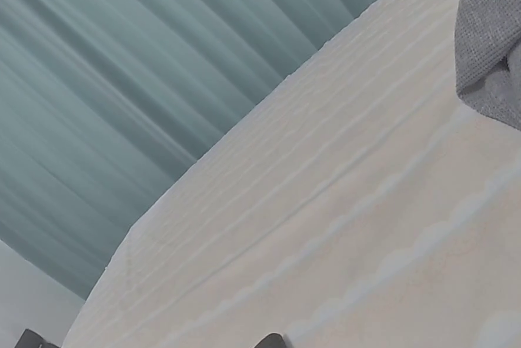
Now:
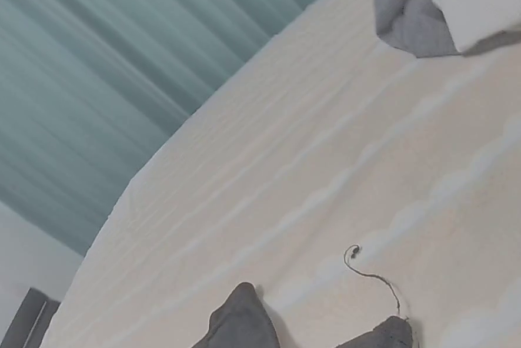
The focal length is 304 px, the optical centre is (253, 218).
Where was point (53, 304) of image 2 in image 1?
[50, 347]
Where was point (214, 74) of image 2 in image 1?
[223, 117]
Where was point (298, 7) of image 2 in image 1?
[312, 45]
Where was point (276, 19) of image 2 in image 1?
[289, 59]
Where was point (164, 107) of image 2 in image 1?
[169, 150]
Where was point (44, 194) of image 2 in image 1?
[44, 233]
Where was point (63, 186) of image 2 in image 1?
[63, 226]
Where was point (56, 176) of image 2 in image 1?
[56, 216]
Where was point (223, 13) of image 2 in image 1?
[232, 50]
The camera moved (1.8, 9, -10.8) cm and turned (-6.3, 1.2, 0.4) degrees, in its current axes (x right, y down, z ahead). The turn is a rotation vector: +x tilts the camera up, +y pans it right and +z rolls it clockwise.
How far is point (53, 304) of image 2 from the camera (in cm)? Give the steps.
Match in image 1: (50, 347)
Lens distortion: too large to triangulate
Depth by eye ≈ 202.0 cm
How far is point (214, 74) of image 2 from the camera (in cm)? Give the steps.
Match in image 1: (223, 117)
Lens distortion: too large to triangulate
Depth by eye ≈ 144.0 cm
